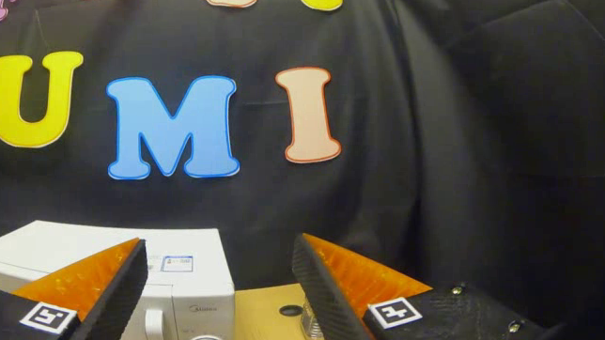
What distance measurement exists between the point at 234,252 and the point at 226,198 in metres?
0.167

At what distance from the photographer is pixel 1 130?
0.545 meters

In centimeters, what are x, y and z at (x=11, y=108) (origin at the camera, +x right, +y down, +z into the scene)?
(-79.6, -16.3, 55.5)

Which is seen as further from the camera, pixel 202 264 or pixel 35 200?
pixel 35 200

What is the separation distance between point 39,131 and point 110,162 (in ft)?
0.780

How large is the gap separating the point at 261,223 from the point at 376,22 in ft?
2.437

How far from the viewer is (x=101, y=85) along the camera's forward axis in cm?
65.3

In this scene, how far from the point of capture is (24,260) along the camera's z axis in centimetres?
28.8

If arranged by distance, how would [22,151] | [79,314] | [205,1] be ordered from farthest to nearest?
[205,1] > [22,151] > [79,314]

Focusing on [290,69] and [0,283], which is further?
[290,69]

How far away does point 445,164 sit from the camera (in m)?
0.698

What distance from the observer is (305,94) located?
31.98 inches

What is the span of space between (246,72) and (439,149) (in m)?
0.551

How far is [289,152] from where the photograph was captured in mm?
806

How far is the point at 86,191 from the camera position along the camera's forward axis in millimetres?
655

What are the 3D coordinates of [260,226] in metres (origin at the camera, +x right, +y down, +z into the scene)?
(-0.103, 0.172, 0.794)

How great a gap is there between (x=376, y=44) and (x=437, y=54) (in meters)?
0.211

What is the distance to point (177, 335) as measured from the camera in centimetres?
31.1

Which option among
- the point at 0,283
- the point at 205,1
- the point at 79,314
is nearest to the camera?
the point at 79,314

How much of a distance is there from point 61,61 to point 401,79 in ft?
3.154

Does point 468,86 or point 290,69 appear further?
point 290,69

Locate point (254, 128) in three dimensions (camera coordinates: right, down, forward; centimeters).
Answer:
(-12.4, -12.4, 78.4)

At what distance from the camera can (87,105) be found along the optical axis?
0.644 meters
